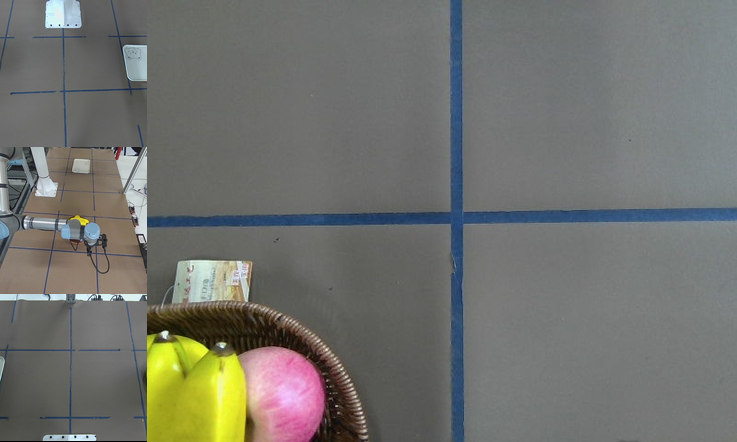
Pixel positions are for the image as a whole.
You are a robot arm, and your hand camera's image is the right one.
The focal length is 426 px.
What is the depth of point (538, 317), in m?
0.35
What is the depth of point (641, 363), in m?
0.34
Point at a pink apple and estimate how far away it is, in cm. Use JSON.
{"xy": [280, 397], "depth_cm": 28.8}
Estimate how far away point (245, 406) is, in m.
0.28
